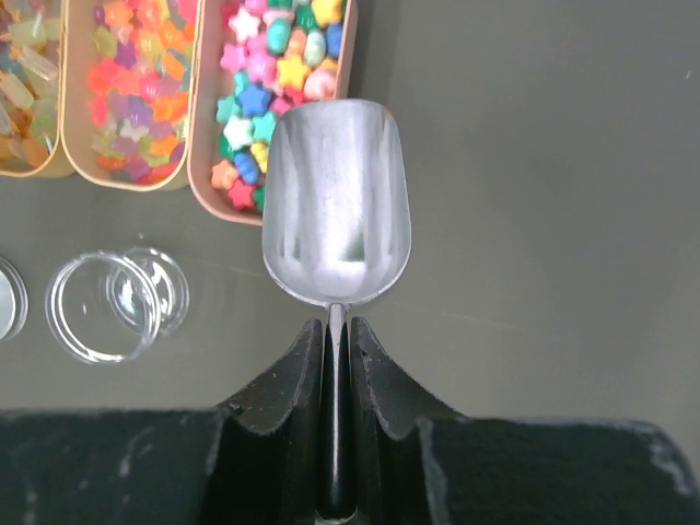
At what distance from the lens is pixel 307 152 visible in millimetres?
149

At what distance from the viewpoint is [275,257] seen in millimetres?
152

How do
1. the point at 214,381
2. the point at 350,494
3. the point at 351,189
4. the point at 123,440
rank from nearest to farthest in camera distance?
the point at 123,440 → the point at 350,494 → the point at 351,189 → the point at 214,381

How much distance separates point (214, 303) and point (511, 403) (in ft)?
0.833

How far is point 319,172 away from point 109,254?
0.938ft

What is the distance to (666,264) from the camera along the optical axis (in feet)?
1.005

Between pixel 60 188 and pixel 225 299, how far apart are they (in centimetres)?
17.4

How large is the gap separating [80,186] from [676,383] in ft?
1.647

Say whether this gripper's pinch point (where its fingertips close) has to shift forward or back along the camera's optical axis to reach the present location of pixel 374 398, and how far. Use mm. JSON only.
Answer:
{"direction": "back", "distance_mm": 69}

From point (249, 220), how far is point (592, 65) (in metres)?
0.265

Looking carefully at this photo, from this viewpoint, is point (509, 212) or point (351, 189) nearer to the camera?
point (351, 189)

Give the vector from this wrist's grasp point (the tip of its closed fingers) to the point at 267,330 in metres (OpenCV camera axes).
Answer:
(-0.065, 0.034, 0.209)

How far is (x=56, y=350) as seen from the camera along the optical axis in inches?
15.37

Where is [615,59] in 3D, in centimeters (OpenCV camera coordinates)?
(18.4, -14.3, 29.3)

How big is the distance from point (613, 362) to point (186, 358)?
1.132ft

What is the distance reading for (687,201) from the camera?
299 millimetres

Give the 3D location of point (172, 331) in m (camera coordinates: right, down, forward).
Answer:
(-0.154, 0.057, 0.370)

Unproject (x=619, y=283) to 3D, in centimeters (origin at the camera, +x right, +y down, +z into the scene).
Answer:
(19.9, 1.3, 31.3)

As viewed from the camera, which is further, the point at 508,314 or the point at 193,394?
the point at 193,394

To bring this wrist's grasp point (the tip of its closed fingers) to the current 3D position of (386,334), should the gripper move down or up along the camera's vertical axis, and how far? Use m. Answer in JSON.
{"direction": "down", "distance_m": 0.034}

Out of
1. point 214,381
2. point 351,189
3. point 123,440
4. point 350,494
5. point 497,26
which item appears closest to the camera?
point 123,440

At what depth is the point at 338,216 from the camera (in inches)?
5.79

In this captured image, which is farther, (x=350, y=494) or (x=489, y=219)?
(x=489, y=219)

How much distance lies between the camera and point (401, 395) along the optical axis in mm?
82

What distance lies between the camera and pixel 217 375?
1.213 feet

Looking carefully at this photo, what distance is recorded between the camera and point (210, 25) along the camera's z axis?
0.307 metres

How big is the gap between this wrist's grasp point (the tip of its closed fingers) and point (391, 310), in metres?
0.195
